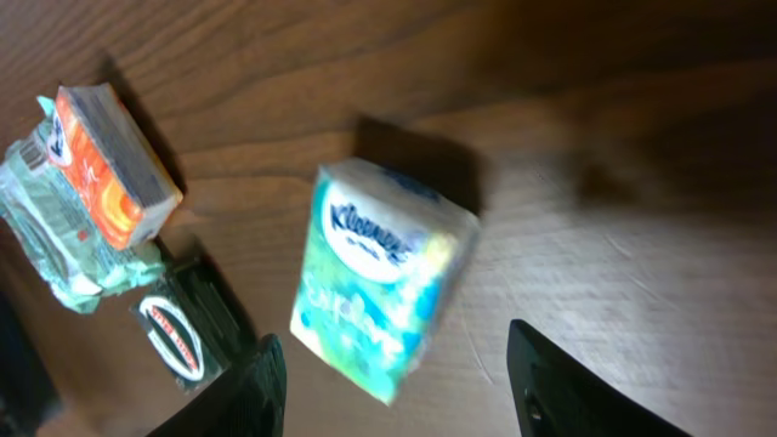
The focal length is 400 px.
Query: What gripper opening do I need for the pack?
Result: Approximately 5.0 cm.
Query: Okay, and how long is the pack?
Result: Approximately 7.4 cm.
